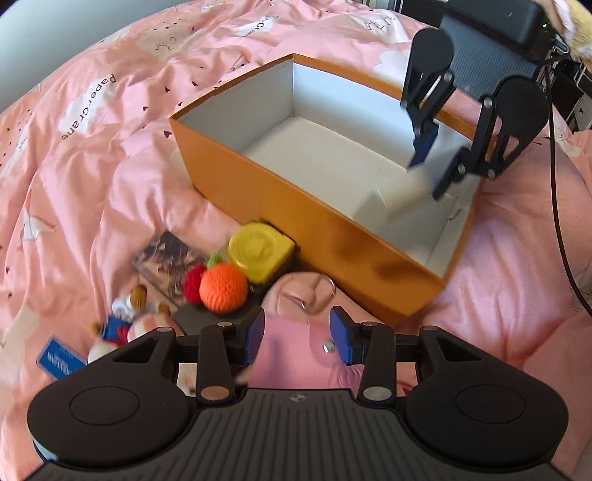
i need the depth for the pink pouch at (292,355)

196 mm

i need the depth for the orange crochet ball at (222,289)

218 mm

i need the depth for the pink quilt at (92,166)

327 mm

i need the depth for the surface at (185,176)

329 mm

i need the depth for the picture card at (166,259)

274 mm

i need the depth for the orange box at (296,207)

208 mm

